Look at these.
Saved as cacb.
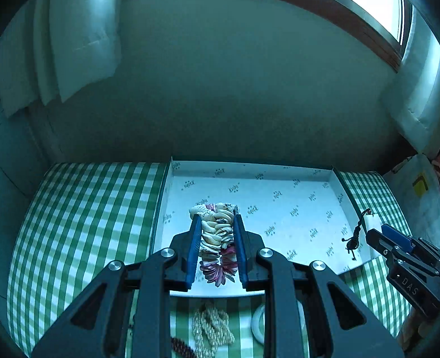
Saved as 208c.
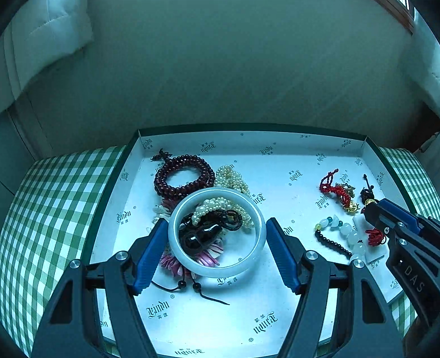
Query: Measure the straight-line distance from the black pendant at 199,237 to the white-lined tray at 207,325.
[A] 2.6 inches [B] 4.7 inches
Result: [A]
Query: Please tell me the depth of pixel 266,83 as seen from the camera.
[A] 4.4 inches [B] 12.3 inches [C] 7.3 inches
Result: [B]
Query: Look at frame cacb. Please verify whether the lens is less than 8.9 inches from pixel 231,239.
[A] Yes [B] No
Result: [A]
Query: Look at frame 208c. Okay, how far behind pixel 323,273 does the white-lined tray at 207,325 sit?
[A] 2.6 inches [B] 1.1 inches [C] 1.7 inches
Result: [B]
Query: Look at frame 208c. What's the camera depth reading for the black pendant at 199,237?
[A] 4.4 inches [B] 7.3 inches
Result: [A]
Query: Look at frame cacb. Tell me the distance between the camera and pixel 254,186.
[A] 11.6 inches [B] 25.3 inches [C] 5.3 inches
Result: [A]
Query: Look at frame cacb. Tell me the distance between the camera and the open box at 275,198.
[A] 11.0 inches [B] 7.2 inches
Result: [A]
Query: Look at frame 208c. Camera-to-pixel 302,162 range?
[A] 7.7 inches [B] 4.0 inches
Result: [A]
